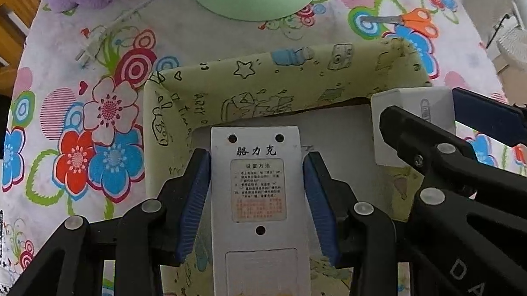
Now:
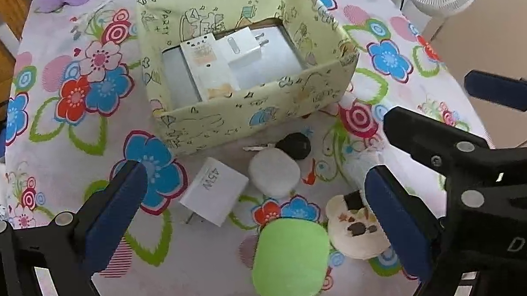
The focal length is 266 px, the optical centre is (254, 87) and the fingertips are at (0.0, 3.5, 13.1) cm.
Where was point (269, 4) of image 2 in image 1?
[365, 85]
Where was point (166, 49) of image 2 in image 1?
[198, 127]
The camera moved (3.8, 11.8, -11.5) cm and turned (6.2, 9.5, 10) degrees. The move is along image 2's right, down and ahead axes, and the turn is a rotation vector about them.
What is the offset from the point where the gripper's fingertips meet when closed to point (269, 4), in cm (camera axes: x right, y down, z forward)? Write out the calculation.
Match in image 1: (365, 85)
Lens distortion: small
Without the rotation = (365, 85) rotated by (-6.2, -9.5, -10) degrees = (317, 99)
Disparity in y = 99 − 4 = 95 px
Pixels from centre = 99 − 87 = 12 px
Depth = (focal length × move down − pixels from centre × move ahead) ÷ disparity = (266 × 11.8 − 12 × (-11.5)) ÷ 95 = (3138.8 − (-138)) ÷ 95 = 3276.8 ÷ 95 = 34.5 cm
Right of the camera ≈ 2.1 cm
Down from the camera ≈ -11.2 cm
Offset = (right, down, depth) − fingertips = (2.1, -11.2, 34.5) − (0.0, 3.5, 13.1) = (2.1, -14.7, 21.4) cm
Would the fingertips close on that exact spot? no
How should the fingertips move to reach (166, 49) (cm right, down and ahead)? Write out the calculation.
Match in image 1: (198, 127)
Lens distortion: small
Without the rotation = (198, 127) rotated by (-6.2, -9.5, -10) degrees = (159, 174)
Disparity in y = 174 − 49 = 125 px
Pixels from centre = 174 − 87 = 87 px
Depth = (focal length × move down − pixels from centre × move ahead) ÷ disparity = (266 × 11.8 − 87 × (-11.5)) ÷ 125 = (3138.8 − (-1000.5)) ÷ 125 = 4139.3 ÷ 125 = 33.1 cm
Right of the camera ≈ -11.5 cm
Down from the camera ≈ -4.9 cm
Offset = (right, down, depth) − fingertips = (-11.5, -4.9, 33.1) − (0.0, 3.5, 13.1) = (-11.5, -8.4, 20.0) cm
Would the fingertips close on that exact spot? no
